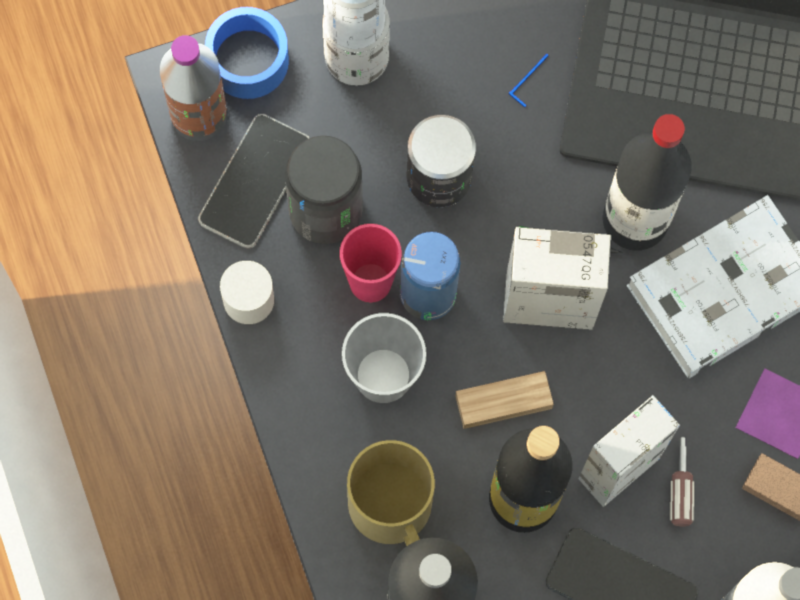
[request] Depth of the bottle at (193, 89) from the viewer? In metres, please.
[reply] 2.46 m
[request] Work out how far the box at (556, 278) is from the camera's viewpoint. In metres, please.
[reply] 2.39 m
[request] What's the distance to the point at (604, 207) from the camera position? In metres, please.
[reply] 2.58 m
[request] Between the book at (723, 287) and the point at (658, 272), how far is it? In metres, please.
[reply] 0.07 m
[request] depth of the book at (723, 287)
In metres, please.
[reply] 2.53 m
[request] What's the range from the camera to the point at (594, 142)? In metres, please.
[reply] 2.60 m
